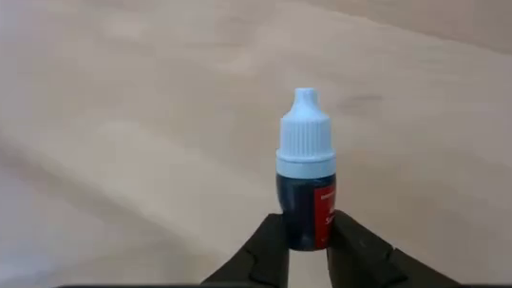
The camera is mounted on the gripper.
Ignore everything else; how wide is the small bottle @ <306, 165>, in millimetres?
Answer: Just about 18 millimetres.
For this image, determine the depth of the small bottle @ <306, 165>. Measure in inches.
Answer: Estimated at 3.6 inches.
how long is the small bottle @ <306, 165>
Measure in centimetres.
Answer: 5.0 centimetres end to end.
